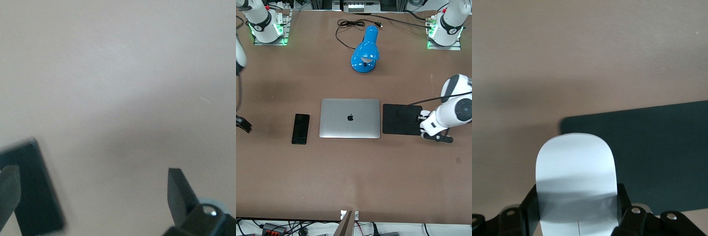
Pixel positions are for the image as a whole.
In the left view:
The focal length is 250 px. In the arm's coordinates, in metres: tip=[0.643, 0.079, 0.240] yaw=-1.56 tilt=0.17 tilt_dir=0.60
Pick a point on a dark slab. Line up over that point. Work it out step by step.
Dark slab: pixel (31, 186)
Where the gripper would land: (119, 123)
Offset right in the picture ≈ -0.146 m
Offset up in the picture ≈ -0.104 m
Picture right, in the arm's axes = (cos(yaw), sin(yaw)) = (cos(-1.56), sin(-1.56)) = (0.011, -1.000)
Picture up, in the arm's axes = (-sin(yaw), cos(yaw)) = (1.000, 0.011)
Move = offset right × picture right + offset up × picture up = -0.146 × (0.011, -1.000) + (-0.104) × (1.000, 0.011) = (-0.106, 0.145) m
Target = tip + move = (0.643, 0.079) + (-0.106, 0.145) = (0.537, 0.224) m
Length of the move = √((-0.106)² + 0.145²) = 0.180 m
Lined up before moving (within 0.02 m)? 0.180 ≥ 0.02, so no
